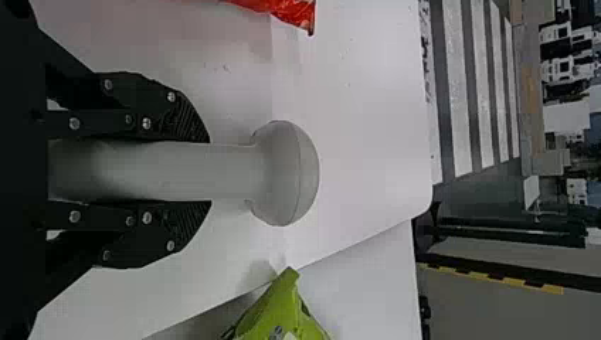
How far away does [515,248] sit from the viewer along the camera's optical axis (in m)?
2.512

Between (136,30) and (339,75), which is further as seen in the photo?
(339,75)

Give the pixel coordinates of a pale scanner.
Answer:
(284, 174)

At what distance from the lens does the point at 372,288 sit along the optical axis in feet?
1.440

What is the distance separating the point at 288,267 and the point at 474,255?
2.326 meters

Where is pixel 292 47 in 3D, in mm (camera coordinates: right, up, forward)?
(-12, 114, 289)

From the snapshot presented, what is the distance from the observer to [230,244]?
23.4cm

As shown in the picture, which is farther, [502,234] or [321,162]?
[502,234]

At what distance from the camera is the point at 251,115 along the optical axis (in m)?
0.252

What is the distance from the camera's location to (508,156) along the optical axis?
4590 millimetres

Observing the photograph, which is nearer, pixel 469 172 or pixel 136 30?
pixel 136 30

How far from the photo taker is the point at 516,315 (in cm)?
183.0

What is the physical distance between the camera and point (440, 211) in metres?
2.539

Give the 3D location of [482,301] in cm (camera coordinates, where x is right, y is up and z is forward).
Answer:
(113.8, -85.2, 196.0)

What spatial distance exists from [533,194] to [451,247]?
526.9cm

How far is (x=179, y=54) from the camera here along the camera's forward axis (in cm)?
21.0

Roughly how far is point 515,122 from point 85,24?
619.9 centimetres

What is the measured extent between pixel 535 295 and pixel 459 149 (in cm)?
151.9
